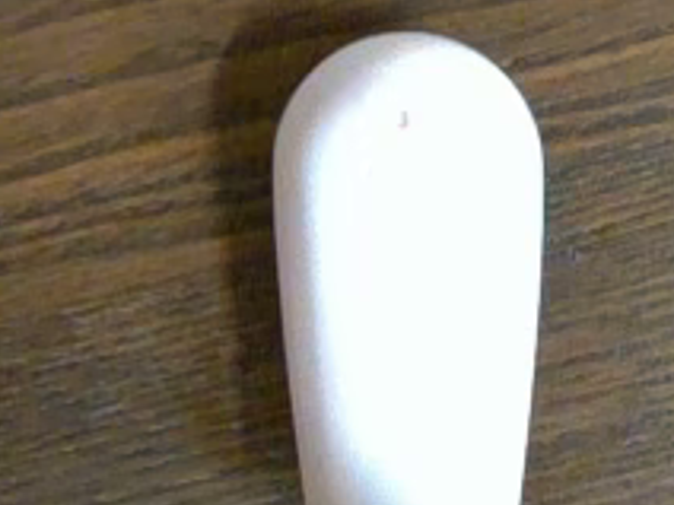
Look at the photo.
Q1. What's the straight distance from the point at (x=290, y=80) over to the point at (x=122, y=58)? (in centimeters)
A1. 1.5cm

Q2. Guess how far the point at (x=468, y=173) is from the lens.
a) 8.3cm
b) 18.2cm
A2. a)

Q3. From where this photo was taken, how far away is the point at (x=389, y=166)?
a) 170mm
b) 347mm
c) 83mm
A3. c)

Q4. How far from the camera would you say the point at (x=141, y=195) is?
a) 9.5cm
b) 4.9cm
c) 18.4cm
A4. a)

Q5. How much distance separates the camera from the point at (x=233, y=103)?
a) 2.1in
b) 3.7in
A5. b)

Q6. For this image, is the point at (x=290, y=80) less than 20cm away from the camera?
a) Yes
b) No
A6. a)

